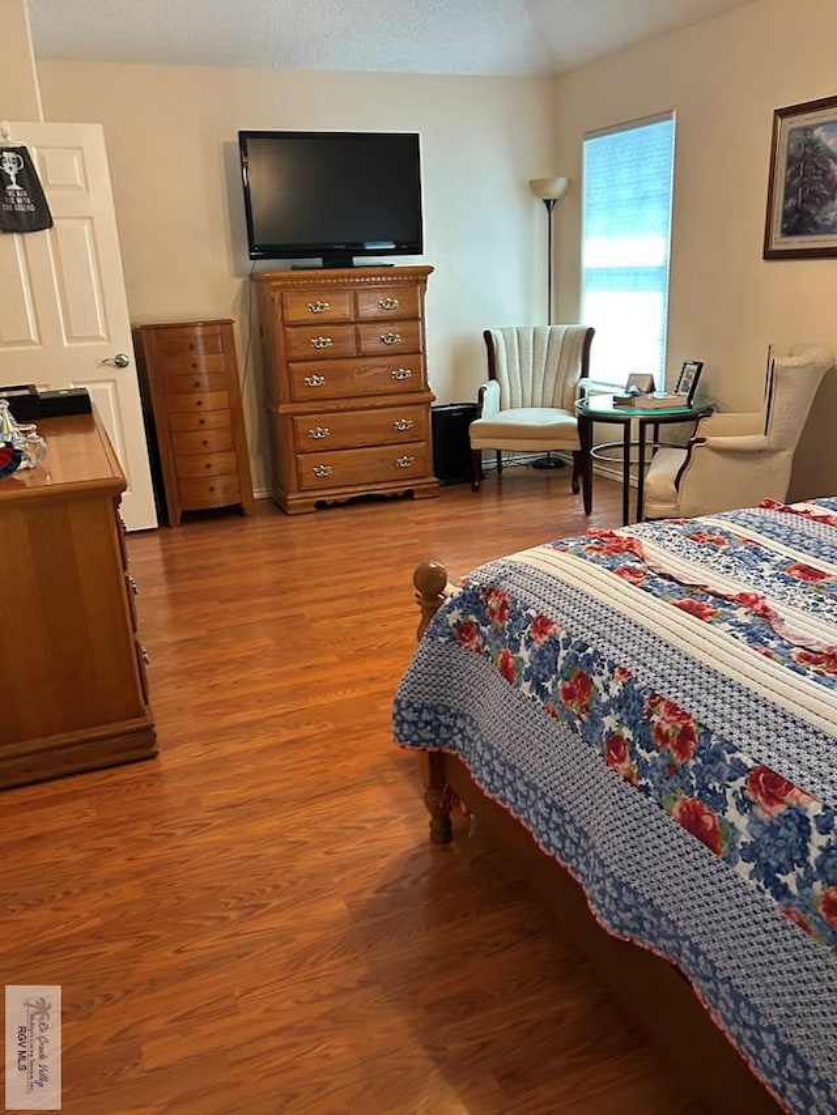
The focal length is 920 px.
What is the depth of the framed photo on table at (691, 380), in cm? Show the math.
Opposite edges: (701, 361), (688, 406)
True size ~ 24.2 cm
Size in pixels = sqrt((701 - 688)**2 + (406 - 361)**2) = 47 px
Distance = focal length * true size / size in pixels = 920 * 24.2 / 47 = 473.7 cm
